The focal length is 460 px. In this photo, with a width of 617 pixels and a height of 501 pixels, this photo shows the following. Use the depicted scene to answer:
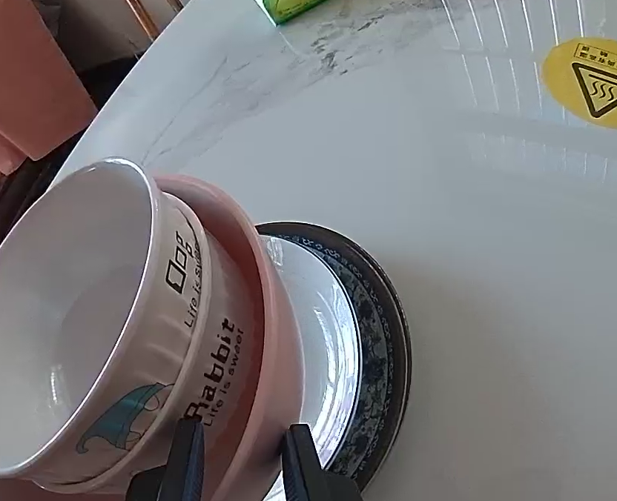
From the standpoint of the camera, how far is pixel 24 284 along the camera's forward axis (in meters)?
0.160

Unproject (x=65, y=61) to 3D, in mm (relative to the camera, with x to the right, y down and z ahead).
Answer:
(-1106, -958, 1837)

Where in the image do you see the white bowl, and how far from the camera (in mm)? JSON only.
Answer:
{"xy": [92, 335], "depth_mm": 160}

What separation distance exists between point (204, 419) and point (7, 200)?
7.823 feet

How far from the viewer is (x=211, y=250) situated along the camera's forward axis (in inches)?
5.10

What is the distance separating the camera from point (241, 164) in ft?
1.225

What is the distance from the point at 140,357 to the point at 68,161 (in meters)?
0.564

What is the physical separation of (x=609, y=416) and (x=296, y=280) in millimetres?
181

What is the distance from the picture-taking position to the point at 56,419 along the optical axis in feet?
0.475

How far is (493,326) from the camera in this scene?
22.2 cm

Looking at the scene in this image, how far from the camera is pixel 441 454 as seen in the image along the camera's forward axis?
0.658ft

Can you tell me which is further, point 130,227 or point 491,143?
point 491,143

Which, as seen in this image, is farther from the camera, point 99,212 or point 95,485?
point 99,212

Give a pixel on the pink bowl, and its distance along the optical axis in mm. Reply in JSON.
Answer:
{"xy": [276, 327], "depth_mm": 119}

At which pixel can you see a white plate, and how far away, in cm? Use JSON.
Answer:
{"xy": [331, 335], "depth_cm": 22.6}

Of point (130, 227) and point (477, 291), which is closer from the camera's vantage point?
point (130, 227)

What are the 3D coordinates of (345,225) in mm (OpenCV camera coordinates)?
(24, -16, 294)

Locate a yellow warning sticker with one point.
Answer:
(604, 83)

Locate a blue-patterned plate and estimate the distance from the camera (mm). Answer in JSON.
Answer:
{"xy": [383, 327], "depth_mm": 220}

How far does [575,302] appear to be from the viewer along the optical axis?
0.679ft

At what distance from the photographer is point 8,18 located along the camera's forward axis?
1547 mm

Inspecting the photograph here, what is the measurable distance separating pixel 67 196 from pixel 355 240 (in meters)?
0.178
